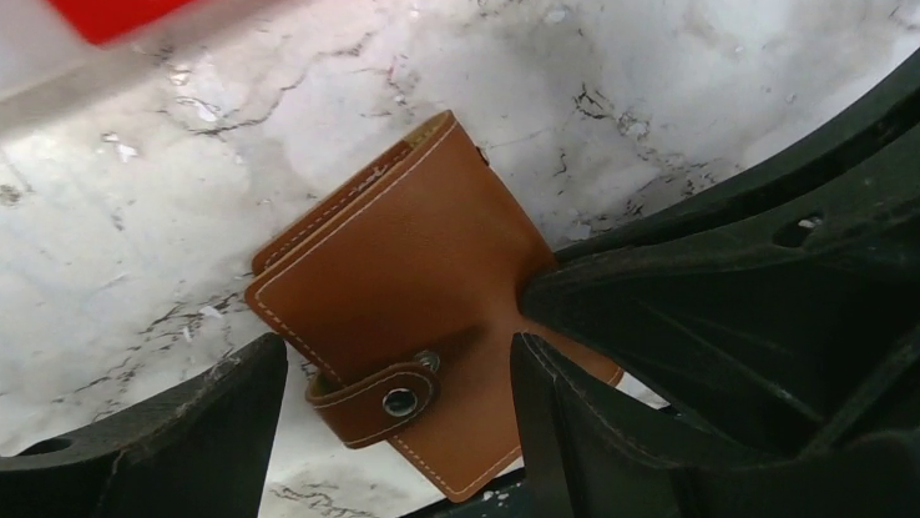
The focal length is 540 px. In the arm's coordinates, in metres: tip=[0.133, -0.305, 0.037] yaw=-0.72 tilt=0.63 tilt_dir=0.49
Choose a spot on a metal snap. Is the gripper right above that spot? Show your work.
Metal snap: at (400, 398)
Spot straight below the gripper: (392, 331)
Offset right in the picture ≈ 0.001 m
Offset up in the picture ≈ -0.019 m
Picture right, in the arm's axes = (cos(yaw), sin(yaw)) = (cos(-0.72), sin(-0.72)) = (0.752, -0.659)
Picture up, in the arm's axes = (-sin(yaw), cos(yaw)) = (0.659, 0.752)
Move = offset right × picture right + offset up × picture up = 0.001 × (0.752, -0.659) + (-0.019) × (0.659, 0.752) = (-0.012, -0.015) m
Target = tip + move = (0.133, -0.305) + (-0.012, -0.015) = (0.121, -0.320) m
Length of the move = √((-0.012)² + (-0.015)²) = 0.019 m
Lined up (within 0.02 m)? 0.019 < 0.02, so yes
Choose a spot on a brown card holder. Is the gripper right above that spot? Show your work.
Brown card holder: at (393, 276)
Spot straight below the gripper: (392, 331)
Offset right in the picture ≈ 0.000 m
Offset up in the picture ≈ 0.016 m
Picture right, in the arm's axes = (cos(yaw), sin(yaw)) = (cos(-0.72), sin(-0.72)) = (0.752, -0.659)
Picture up, in the arm's axes = (-sin(yaw), cos(yaw)) = (0.659, 0.752)
Move = offset right × picture right + offset up × picture up = 0.000 × (0.752, -0.659) + 0.016 × (0.659, 0.752) = (0.011, 0.012) m
Target = tip + move = (0.133, -0.305) + (0.011, 0.012) = (0.144, -0.293) m
Length of the move = √(0.011² + 0.012²) = 0.016 m
Lined up (within 0.02 m)? 0.016 < 0.02, so yes
